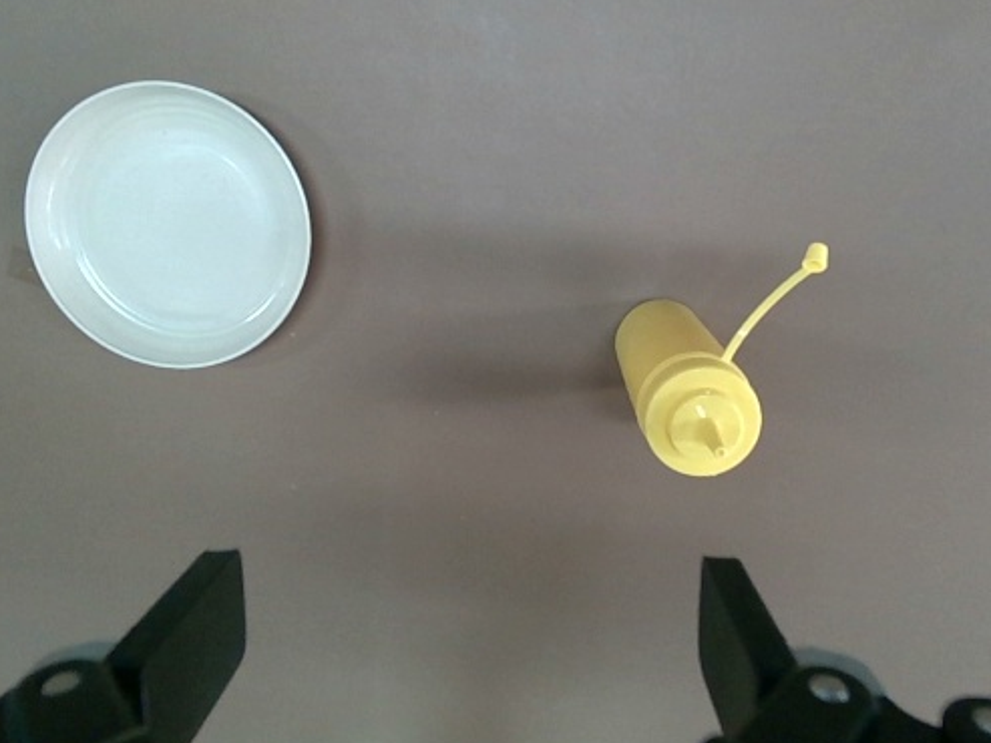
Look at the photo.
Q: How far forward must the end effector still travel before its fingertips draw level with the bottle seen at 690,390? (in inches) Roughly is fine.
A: about 9 inches
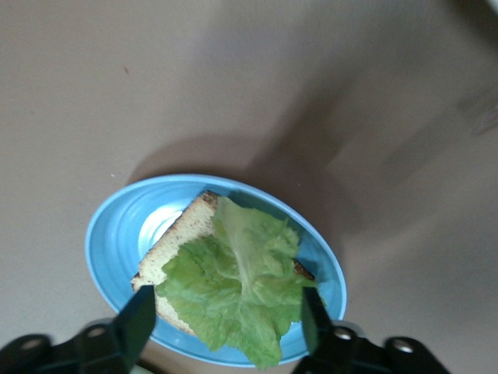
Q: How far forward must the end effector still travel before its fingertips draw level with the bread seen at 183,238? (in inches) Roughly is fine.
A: about 2 inches
